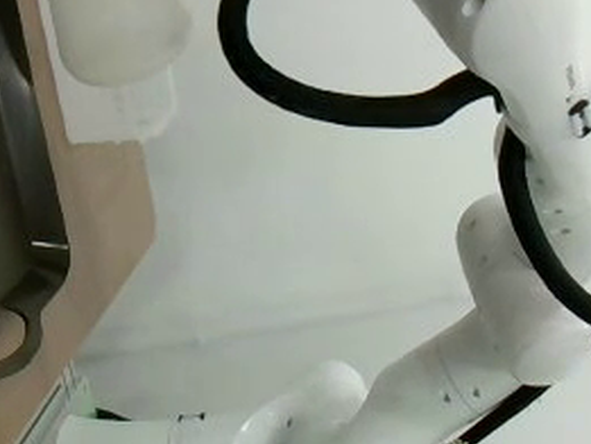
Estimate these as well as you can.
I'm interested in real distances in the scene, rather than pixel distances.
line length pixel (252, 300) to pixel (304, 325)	0.14 metres
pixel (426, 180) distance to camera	1.89 metres
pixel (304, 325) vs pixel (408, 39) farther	pixel (304, 325)
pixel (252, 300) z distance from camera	1.99 metres
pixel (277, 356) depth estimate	2.03 metres
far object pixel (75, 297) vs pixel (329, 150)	pixel (329, 150)
